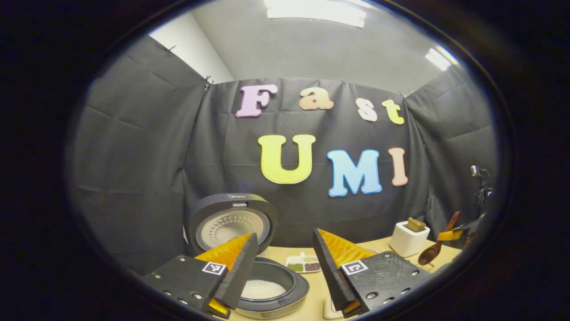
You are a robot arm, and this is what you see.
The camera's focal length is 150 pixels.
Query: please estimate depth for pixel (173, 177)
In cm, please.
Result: Seen from the camera, pixel (173, 177) lies at a depth of 70.7 centimeters.
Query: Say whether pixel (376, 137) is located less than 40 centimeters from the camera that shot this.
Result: no
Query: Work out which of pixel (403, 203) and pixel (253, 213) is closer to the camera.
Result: From the camera's viewpoint, the closer of pixel (403, 203) and pixel (253, 213) is pixel (253, 213).
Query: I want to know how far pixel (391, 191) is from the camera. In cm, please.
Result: From where the picture was taken, pixel (391, 191) is about 77.3 centimeters away.
